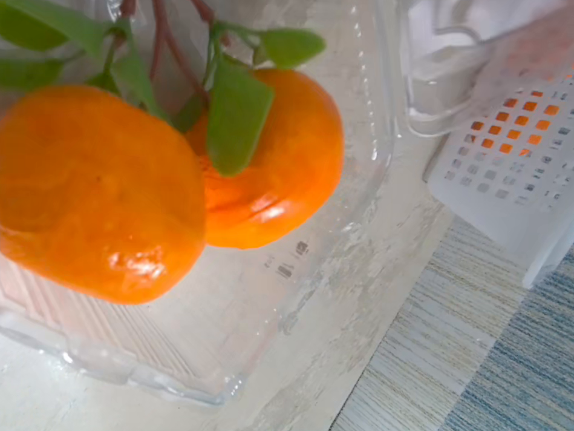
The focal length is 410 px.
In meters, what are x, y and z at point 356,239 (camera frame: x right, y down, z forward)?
(0.052, 0.020, 0.375)

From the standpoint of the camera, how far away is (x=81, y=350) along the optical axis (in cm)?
16.7

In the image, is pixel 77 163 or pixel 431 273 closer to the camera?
pixel 77 163

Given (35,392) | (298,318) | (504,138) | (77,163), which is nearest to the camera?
(77,163)

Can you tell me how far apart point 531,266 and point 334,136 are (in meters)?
0.277

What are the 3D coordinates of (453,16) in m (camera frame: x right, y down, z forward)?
(0.106, -0.127, 0.333)

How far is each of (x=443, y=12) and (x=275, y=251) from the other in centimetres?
18.6

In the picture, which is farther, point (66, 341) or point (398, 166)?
point (398, 166)

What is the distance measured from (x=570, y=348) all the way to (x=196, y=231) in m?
0.606

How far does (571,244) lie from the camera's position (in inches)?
22.42

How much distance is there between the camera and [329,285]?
0.375 meters

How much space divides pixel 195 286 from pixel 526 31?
339mm

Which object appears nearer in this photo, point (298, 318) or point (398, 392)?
point (298, 318)

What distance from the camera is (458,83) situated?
1.294ft

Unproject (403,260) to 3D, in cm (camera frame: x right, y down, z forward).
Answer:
(12.1, 4.9, 51.9)

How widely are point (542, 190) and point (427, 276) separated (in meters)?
0.308

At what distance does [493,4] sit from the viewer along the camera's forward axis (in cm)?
38.0

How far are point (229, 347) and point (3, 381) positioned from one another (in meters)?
0.161

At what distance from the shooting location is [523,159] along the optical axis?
1.259 ft

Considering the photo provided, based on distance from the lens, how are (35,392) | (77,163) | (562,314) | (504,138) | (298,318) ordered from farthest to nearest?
(562,314)
(504,138)
(298,318)
(35,392)
(77,163)

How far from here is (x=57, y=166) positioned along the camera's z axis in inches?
3.20

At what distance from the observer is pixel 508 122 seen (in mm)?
396

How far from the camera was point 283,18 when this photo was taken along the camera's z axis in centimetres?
19.0
